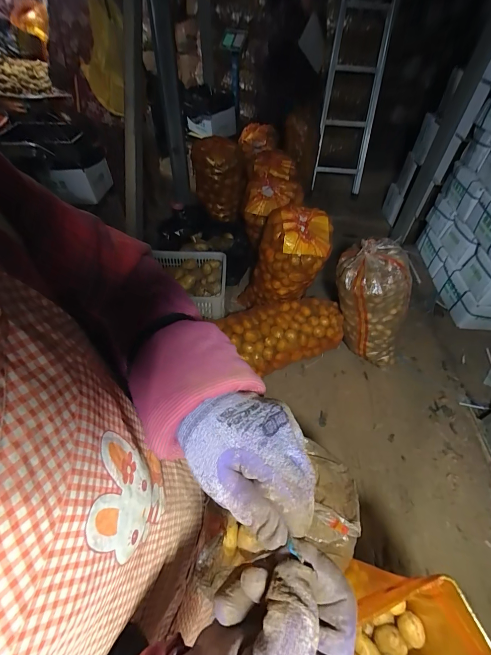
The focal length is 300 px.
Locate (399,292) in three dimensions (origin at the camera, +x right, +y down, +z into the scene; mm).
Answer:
(540, -124, 1060)

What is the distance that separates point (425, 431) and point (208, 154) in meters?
1.525

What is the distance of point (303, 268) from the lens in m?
1.117

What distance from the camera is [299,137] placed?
1.935 m

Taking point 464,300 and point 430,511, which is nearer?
point 430,511

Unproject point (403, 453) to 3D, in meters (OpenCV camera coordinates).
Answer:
(0.600, 0.476, 1.147)

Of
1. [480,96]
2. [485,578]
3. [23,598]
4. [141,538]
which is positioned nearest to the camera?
[23,598]

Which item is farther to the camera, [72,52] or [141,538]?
[72,52]

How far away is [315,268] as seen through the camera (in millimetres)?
1130

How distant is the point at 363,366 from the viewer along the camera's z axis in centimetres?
138.9

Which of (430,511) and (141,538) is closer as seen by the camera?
(141,538)

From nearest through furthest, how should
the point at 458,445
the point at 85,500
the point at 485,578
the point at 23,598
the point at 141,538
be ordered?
the point at 23,598, the point at 85,500, the point at 141,538, the point at 485,578, the point at 458,445

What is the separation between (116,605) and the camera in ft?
0.644

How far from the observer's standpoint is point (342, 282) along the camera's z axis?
113.0 cm

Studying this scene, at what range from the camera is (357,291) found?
107.9 centimetres

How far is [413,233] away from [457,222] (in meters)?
0.444

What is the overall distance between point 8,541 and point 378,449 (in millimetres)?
1252

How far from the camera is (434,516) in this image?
1.024 meters

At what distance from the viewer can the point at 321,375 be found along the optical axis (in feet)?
4.603

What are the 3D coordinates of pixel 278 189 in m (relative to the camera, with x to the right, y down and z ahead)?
(0.139, -0.584, 1.280)

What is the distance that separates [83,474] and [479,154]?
211.8 cm

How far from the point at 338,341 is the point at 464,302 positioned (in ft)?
2.402

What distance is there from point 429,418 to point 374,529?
493 millimetres
